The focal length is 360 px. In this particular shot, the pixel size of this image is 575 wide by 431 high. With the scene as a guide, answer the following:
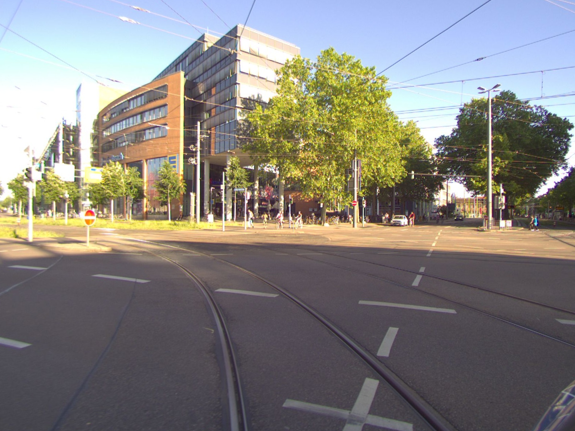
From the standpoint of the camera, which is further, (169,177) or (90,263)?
(169,177)

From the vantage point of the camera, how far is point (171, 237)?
1950 centimetres

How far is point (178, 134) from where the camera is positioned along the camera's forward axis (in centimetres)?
5767

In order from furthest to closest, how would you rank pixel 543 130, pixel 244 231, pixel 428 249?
pixel 543 130 > pixel 244 231 > pixel 428 249

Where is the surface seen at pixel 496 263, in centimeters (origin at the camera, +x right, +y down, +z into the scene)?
(630, 138, 1099)

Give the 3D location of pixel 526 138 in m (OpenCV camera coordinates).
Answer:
(36.62, -11.39, 55.67)

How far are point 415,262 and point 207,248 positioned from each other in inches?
306

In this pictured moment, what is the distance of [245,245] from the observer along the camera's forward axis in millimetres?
15122

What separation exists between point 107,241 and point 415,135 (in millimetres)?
66958

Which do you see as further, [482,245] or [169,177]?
[169,177]

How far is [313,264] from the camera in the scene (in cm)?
1002

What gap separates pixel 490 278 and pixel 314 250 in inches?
262

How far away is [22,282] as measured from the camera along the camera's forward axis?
6.63m

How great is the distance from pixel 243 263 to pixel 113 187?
3215 cm

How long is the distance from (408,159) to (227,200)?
28.9m

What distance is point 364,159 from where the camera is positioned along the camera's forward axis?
4624cm

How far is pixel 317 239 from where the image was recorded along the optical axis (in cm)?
1912

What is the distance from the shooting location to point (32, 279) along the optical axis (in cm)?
693

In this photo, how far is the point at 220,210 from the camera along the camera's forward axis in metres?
69.3

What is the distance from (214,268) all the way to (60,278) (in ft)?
11.1

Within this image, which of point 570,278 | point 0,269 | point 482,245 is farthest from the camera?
point 482,245

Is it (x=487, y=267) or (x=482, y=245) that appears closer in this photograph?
(x=487, y=267)

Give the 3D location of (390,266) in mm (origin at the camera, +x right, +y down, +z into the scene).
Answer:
(2919, 1376, 10273)
